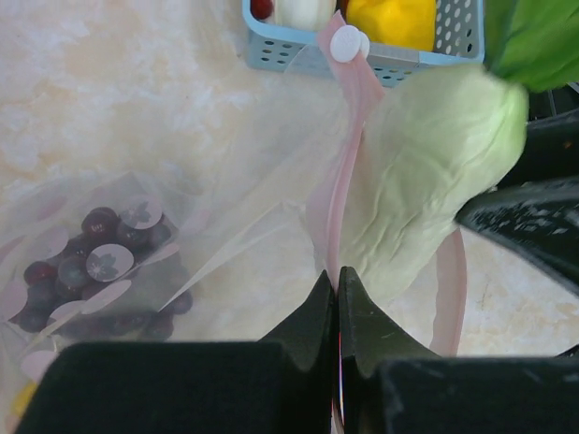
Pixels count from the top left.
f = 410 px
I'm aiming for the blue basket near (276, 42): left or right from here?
Left
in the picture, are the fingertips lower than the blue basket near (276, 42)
Yes
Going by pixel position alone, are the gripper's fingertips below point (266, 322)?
No
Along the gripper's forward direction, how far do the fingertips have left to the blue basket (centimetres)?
24.1 cm
